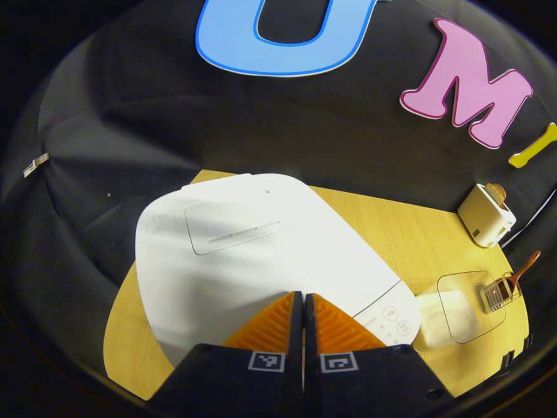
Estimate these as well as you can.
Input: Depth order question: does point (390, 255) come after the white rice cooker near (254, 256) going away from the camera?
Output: Yes.
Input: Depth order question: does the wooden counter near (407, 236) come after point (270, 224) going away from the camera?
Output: Yes.
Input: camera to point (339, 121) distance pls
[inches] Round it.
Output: The depth is 15 in.
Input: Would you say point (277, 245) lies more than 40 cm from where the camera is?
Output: No.
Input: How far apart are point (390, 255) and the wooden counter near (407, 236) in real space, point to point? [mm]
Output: Just about 109 mm.
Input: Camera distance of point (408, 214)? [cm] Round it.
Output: 56 cm.
